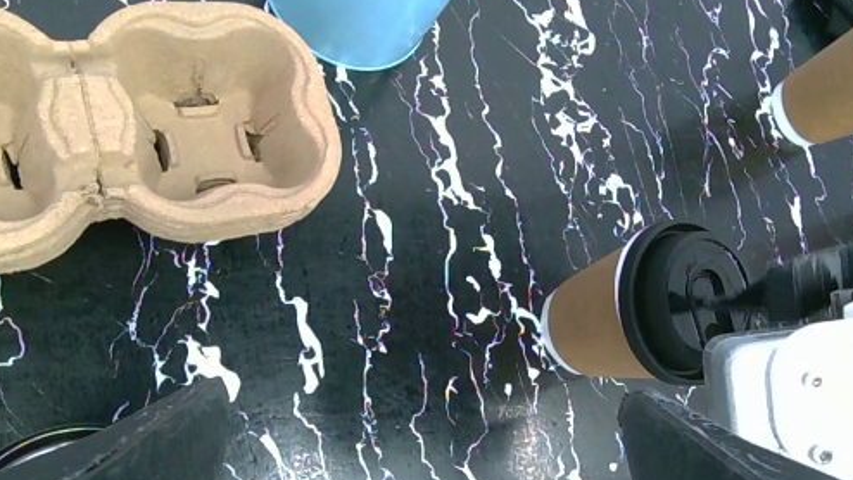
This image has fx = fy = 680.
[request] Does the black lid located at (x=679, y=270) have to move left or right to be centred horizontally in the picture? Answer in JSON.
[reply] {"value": "left"}
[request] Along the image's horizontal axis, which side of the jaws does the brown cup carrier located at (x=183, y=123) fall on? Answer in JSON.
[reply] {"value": "left"}
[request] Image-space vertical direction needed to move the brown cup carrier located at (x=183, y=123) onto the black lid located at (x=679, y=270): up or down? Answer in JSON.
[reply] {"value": "down"}
